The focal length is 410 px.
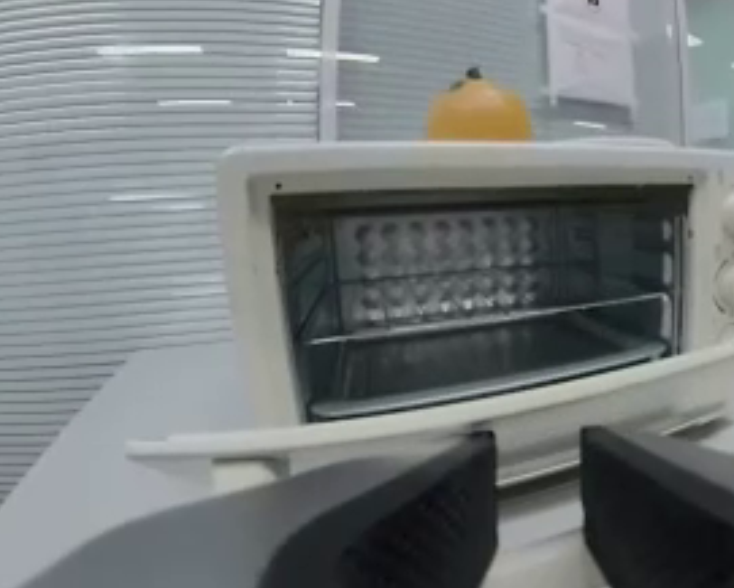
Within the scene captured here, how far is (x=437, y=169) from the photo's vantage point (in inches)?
9.24

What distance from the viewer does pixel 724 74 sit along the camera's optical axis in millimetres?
984

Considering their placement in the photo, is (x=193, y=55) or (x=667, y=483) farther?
(x=193, y=55)

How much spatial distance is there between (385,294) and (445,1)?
709 millimetres

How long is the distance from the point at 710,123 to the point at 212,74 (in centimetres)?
154.1

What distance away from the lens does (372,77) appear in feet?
2.564

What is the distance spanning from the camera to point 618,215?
34.9cm

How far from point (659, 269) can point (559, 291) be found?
0.206 m

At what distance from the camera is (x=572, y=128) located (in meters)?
0.875

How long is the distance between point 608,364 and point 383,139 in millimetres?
662

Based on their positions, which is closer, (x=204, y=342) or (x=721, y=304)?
(x=721, y=304)

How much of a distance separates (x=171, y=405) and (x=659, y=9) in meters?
1.530

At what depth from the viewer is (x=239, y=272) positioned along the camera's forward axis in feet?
0.814

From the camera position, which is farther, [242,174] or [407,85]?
[407,85]

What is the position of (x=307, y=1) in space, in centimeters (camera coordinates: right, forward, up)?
(-15.6, 72.1, 56.6)

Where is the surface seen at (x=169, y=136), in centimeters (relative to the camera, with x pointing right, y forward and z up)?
(-37.7, 73.9, 27.2)

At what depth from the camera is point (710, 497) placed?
2.08 inches

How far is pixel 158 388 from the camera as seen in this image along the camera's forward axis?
1.962ft

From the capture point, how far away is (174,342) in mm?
808

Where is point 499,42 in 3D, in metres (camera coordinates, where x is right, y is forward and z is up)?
(0.275, 0.802, 0.588)

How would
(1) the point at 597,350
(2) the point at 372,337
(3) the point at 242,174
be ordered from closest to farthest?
(3) the point at 242,174, (1) the point at 597,350, (2) the point at 372,337

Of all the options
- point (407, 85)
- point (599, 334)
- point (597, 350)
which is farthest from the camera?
point (407, 85)

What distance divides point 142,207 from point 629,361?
81.2 centimetres
